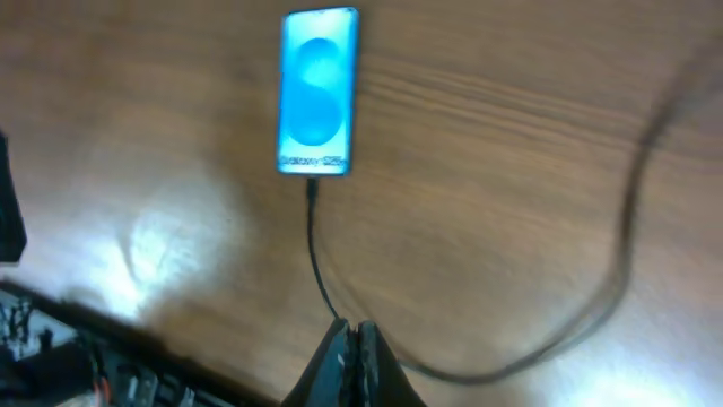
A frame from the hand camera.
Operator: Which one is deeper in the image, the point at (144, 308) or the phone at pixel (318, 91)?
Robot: the point at (144, 308)
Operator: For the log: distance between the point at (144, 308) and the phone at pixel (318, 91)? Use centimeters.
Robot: 31 centimeters
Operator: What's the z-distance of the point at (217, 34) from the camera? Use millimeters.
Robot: 392 millimeters
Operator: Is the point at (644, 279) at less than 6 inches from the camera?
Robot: no
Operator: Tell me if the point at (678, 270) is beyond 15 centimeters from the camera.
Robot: yes
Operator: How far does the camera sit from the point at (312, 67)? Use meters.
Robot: 0.35 meters
